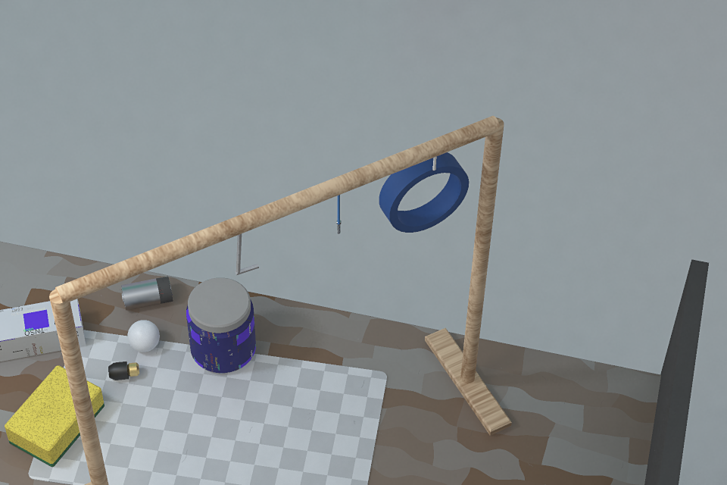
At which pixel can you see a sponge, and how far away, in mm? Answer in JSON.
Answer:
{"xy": [49, 418], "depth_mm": 1931}

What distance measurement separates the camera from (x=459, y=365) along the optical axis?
6.633 feet

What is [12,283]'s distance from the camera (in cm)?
210.9

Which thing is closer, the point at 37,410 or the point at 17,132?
the point at 37,410

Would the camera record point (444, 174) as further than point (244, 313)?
Yes

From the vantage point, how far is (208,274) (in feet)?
10.529

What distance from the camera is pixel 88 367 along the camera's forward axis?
202.5 cm

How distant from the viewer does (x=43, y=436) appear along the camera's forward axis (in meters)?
1.915

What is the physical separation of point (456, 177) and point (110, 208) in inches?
67.61

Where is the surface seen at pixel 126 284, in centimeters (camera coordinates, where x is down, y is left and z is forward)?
(5.3, 30.1, 207.3)

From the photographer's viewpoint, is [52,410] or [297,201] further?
[52,410]

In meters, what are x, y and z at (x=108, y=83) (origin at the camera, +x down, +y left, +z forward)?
(-0.345, 0.553, 3.537)

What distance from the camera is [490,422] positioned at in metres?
1.970

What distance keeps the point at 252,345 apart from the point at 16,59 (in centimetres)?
176.7

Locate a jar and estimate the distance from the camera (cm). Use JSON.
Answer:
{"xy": [221, 325], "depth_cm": 194.7}

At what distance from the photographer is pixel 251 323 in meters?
1.980

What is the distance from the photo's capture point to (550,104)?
138.33 inches

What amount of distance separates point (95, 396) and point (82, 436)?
0.884 feet

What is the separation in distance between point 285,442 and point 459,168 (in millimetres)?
464
